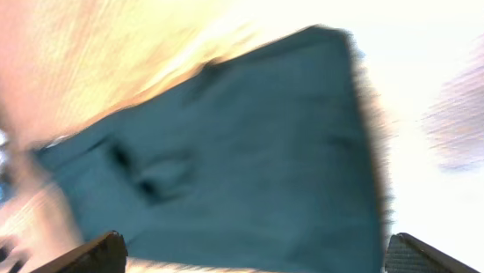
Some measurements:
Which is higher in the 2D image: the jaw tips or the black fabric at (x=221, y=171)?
In the 2D image, the black fabric at (x=221, y=171) appears higher than the jaw tips.
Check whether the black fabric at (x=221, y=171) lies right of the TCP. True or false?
False
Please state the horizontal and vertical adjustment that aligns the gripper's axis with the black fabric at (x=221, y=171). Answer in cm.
Move the gripper 3.1 centimeters to the left and 5.7 centimeters down.
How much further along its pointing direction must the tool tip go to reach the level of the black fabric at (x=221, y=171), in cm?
That'd be 14.6 centimeters.
